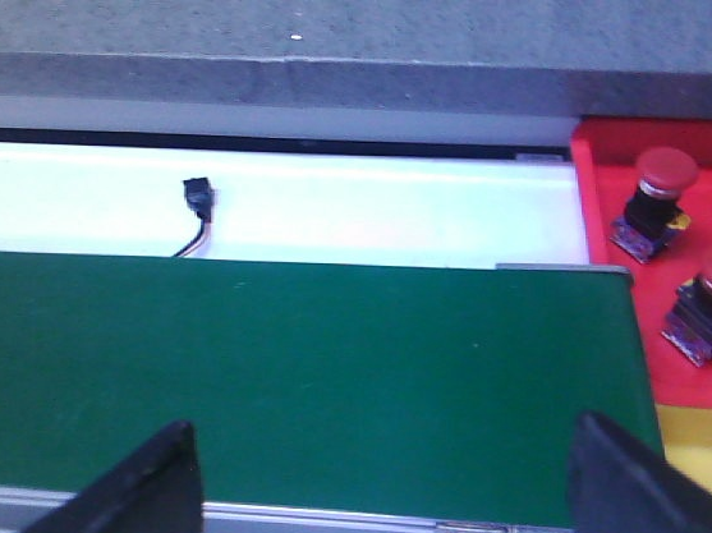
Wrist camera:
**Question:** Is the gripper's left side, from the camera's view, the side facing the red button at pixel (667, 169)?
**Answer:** no

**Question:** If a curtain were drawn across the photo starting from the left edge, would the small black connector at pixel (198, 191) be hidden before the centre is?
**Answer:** yes

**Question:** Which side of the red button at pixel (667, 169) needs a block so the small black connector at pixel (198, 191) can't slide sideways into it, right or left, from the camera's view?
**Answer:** left

